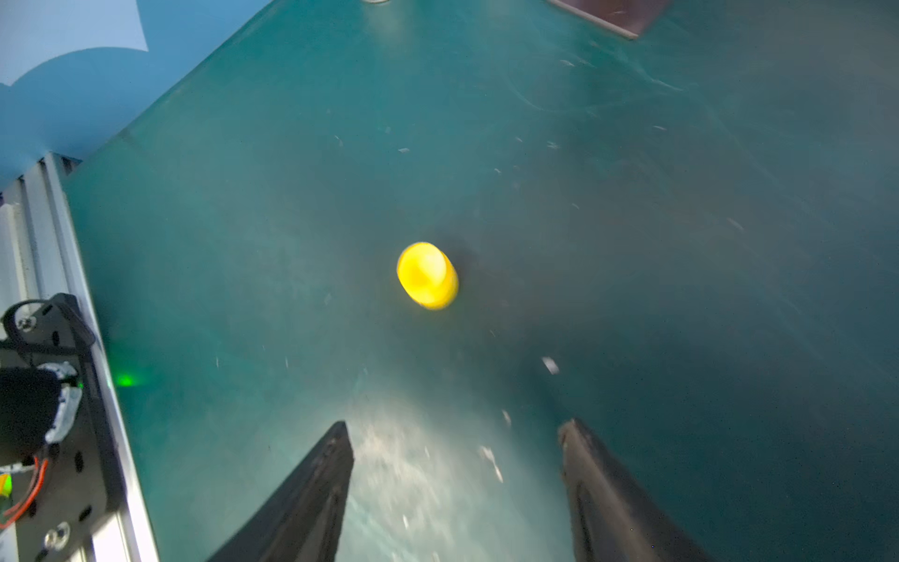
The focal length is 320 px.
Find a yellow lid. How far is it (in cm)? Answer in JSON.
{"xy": [427, 275], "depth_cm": 18.6}
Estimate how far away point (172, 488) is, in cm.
21.0
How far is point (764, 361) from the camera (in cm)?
16.7
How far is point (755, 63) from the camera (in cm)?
22.3
